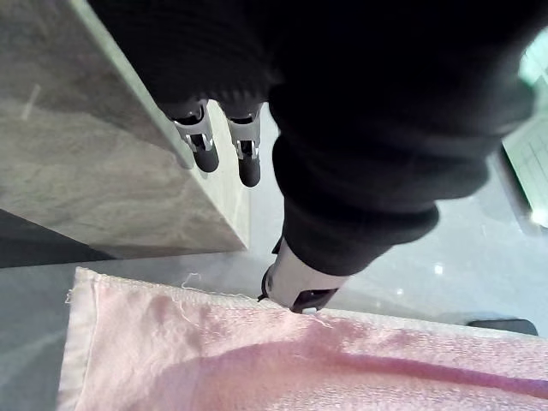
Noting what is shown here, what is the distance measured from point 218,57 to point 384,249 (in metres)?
0.068

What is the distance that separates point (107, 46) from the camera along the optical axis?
0.078 m

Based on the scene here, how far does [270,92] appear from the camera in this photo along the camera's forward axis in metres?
0.065

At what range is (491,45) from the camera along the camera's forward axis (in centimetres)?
3.9

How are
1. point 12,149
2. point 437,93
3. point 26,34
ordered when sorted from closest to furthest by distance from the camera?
point 437,93 → point 26,34 → point 12,149

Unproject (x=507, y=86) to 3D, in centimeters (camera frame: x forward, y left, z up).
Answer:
(4.5, -4.0, 2.3)

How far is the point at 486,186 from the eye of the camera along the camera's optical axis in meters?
0.291

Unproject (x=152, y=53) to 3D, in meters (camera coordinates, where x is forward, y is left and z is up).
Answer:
(0.064, 0.032, 0.040)

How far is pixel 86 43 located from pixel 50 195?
123 mm

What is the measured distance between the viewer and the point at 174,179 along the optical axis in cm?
15.0

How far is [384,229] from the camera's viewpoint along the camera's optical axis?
6.6 cm

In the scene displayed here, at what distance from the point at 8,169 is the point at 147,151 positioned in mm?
77

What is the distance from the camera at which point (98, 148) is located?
0.119 meters

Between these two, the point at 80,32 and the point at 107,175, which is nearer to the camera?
the point at 80,32

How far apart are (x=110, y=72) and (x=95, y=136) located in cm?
3.8

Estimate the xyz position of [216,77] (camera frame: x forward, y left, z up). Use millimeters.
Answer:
(70, 18, 38)

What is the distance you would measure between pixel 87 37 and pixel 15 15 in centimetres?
1.8

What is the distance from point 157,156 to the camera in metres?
0.129

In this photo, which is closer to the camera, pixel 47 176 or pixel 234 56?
pixel 234 56

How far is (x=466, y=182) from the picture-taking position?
0.058 m

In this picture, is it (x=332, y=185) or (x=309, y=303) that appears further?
(x=309, y=303)

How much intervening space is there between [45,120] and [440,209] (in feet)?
1.074

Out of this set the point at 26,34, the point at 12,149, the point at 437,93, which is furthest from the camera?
the point at 12,149
